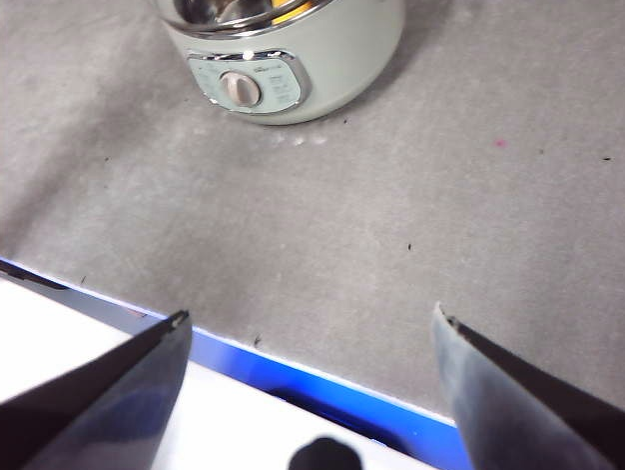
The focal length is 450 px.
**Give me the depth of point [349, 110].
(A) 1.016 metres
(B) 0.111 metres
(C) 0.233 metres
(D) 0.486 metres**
(D) 0.486 metres

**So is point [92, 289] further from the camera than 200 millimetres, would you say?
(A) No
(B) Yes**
(B) Yes

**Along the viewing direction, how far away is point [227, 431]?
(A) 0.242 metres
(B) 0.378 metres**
(B) 0.378 metres

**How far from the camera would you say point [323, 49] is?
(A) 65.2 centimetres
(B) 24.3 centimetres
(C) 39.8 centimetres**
(C) 39.8 centimetres

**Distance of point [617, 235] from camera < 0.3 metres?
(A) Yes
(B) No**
(B) No

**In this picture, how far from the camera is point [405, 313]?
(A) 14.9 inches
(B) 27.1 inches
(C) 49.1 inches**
(A) 14.9 inches

